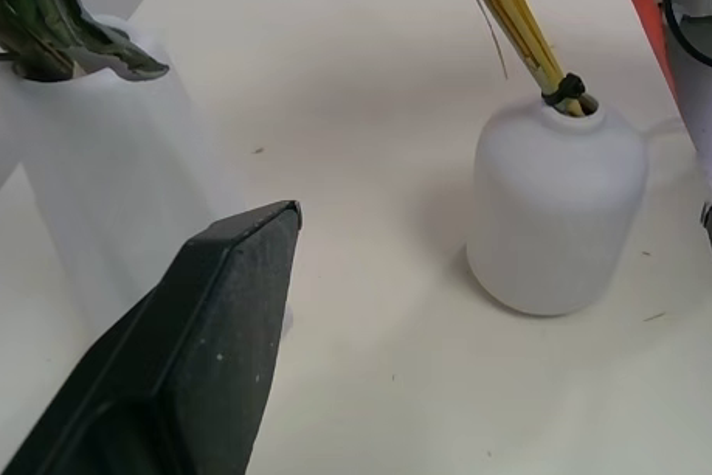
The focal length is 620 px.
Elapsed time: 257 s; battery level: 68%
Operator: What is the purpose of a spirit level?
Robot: A spirit level is used to check whether a surface is horizontal or vertical.
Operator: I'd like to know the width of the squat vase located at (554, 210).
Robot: 6.4 cm
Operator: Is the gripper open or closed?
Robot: This cannot be determined from the picture.
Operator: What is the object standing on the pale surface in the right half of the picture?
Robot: It is a rounded white vase with a narrow opening.
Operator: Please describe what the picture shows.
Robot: The picture shows a black gripper part above a pale surface, with a rounded white vase holding yellowish stems on the right and a taller white container holding dark green leaves on the left.
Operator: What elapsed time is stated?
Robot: 257 s
